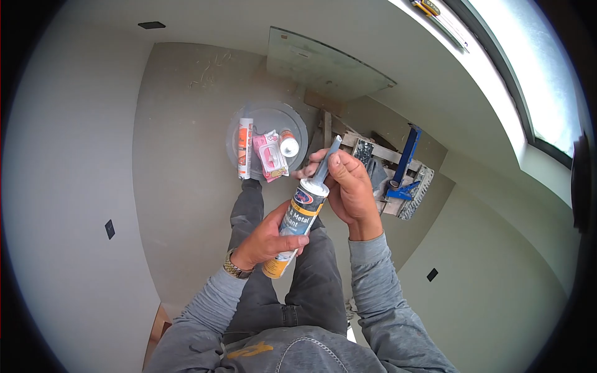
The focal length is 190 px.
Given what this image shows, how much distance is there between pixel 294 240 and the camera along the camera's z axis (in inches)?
11.61

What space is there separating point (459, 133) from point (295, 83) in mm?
1205

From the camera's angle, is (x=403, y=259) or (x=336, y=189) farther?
(x=403, y=259)

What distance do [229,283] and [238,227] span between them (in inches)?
14.46

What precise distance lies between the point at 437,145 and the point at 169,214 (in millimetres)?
1997

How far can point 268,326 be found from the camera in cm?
39.6

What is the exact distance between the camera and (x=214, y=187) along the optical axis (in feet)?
3.688

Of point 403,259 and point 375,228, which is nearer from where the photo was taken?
point 375,228

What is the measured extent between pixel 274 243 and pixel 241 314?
293 millimetres

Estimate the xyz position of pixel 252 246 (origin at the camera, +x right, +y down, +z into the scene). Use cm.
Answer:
(-7.5, 10.5, 31.2)

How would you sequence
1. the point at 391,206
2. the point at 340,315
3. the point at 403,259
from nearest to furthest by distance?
the point at 340,315 → the point at 391,206 → the point at 403,259

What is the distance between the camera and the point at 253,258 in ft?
1.026

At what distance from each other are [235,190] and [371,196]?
1.028 meters

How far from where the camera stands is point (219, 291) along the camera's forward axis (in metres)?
0.300

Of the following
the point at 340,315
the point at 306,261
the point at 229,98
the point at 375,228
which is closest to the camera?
the point at 375,228

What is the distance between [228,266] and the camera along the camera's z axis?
31.4 centimetres

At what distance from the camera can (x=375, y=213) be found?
0.934ft

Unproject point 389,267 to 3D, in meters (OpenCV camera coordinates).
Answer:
(0.170, 0.151, 0.296)

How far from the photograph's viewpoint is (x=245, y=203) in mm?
814

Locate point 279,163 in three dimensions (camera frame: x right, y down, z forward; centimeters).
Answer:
(-5.7, -7.5, 66.7)

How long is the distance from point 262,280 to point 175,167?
88.4 centimetres

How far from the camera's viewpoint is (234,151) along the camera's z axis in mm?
667

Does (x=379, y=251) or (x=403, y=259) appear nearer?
(x=379, y=251)
